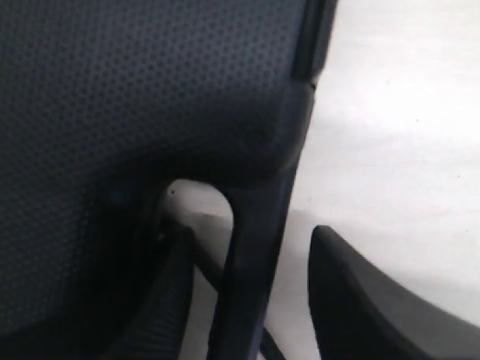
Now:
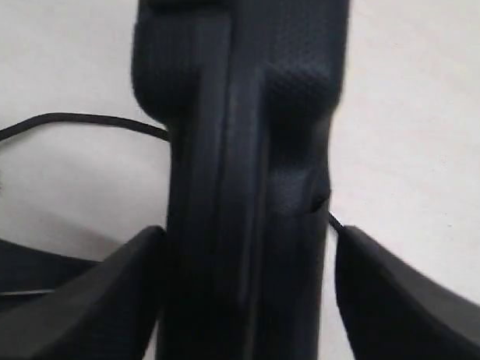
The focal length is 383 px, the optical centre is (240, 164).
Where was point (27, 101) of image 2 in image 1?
out of view
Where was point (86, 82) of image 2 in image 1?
out of view
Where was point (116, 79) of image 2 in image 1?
out of view
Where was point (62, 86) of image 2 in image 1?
out of view
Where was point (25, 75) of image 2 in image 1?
out of view
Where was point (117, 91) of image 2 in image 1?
out of view
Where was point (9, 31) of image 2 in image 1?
out of view
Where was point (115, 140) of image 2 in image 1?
out of view
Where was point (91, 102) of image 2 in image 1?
out of view
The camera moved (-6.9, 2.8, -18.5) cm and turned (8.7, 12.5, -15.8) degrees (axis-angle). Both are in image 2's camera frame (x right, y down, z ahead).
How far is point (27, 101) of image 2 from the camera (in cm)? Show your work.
In image 1: out of view, so can't triangulate
Depth by eye ≈ 26.1 cm
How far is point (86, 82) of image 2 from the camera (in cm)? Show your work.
In image 1: out of view, so can't triangulate
Depth by eye ≈ 26.8 cm
